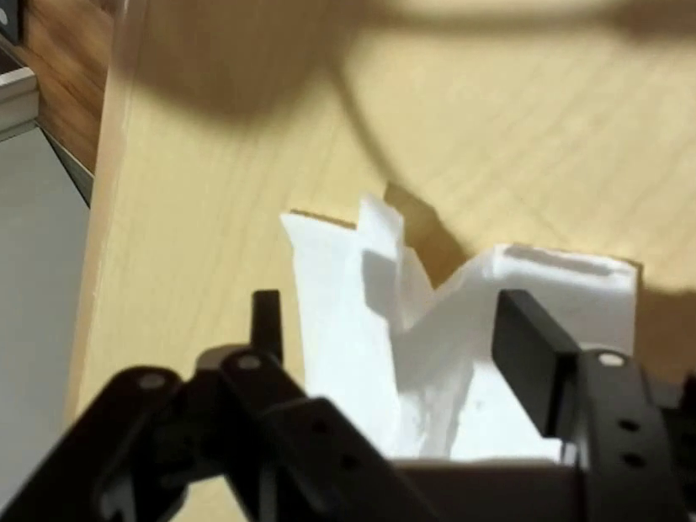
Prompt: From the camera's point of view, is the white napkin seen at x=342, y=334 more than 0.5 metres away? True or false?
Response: False.

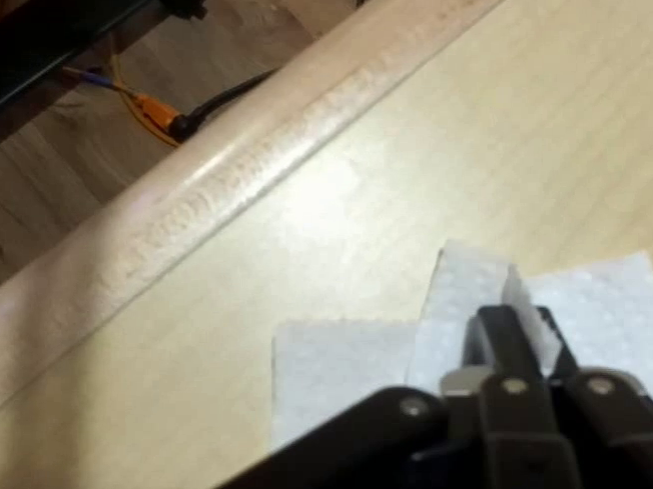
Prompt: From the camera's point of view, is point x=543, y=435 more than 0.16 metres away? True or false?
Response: False.

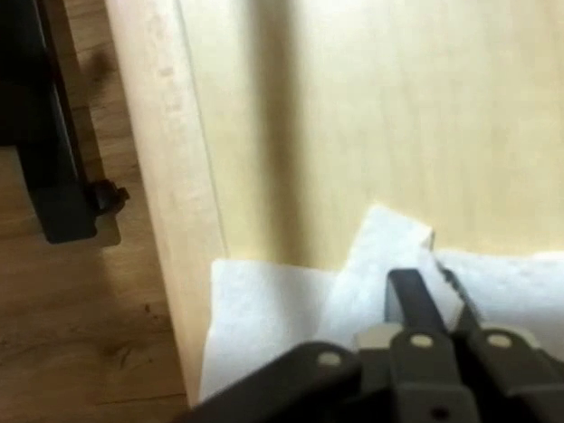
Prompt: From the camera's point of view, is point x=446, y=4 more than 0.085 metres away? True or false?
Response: True.

